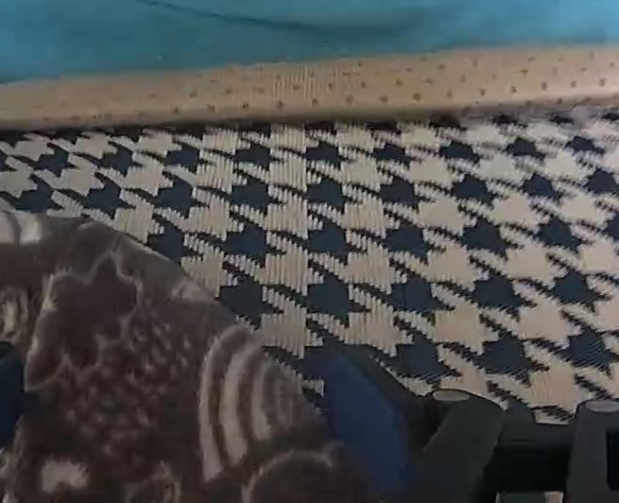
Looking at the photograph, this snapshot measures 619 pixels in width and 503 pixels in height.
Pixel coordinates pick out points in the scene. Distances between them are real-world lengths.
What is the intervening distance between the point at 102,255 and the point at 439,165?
0.13 meters

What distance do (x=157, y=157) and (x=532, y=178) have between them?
0.14m

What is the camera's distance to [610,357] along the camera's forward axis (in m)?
0.19

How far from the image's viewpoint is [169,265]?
0.18m

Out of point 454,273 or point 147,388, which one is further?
point 454,273

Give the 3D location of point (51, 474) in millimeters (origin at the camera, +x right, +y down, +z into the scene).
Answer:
(-56, 51, 146)

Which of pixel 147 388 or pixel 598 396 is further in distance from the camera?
pixel 598 396

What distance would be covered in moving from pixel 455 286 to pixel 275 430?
0.09 metres

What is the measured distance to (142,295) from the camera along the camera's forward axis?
171 millimetres

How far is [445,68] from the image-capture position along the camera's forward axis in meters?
0.28

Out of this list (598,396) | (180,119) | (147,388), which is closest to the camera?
(147,388)

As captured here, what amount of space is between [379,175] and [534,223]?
0.06 m

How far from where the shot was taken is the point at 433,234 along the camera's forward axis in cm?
22.5

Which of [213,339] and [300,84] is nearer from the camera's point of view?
[213,339]

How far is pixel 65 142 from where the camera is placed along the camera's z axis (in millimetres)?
259

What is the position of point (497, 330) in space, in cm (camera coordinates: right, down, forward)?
(5.5, 2.3, 19.9)

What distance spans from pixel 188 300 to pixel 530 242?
0.373 feet

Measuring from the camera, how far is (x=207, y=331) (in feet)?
0.54

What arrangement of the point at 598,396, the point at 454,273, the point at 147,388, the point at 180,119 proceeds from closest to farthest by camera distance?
the point at 147,388 → the point at 598,396 → the point at 454,273 → the point at 180,119

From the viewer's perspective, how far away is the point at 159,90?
275 millimetres

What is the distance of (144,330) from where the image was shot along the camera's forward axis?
0.542 feet

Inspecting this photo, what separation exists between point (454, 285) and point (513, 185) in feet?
0.17

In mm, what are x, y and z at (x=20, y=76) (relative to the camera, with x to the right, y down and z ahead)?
(-126, -77, 284)
